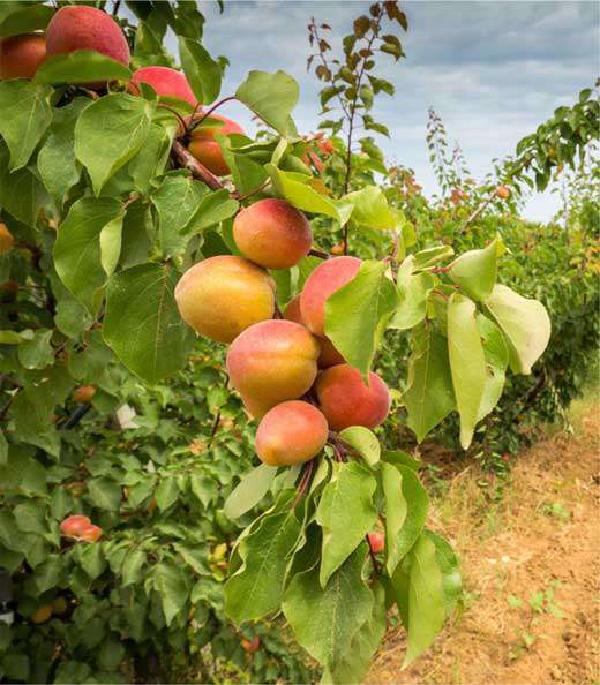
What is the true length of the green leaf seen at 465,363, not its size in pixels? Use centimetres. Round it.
The object referred to as the green leaf seen at 465,363 is roughly 7 centimetres long.

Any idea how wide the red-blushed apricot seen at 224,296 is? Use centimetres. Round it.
The estimated width of the red-blushed apricot seen at 224,296 is 5 centimetres.

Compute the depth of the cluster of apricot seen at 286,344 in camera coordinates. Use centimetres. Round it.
From the viewpoint of this photo, the cluster of apricot seen at 286,344 is 50 centimetres away.

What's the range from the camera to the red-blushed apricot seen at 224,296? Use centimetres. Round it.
Along the camera's viewing axis, the red-blushed apricot seen at 224,296 is 52 centimetres out.

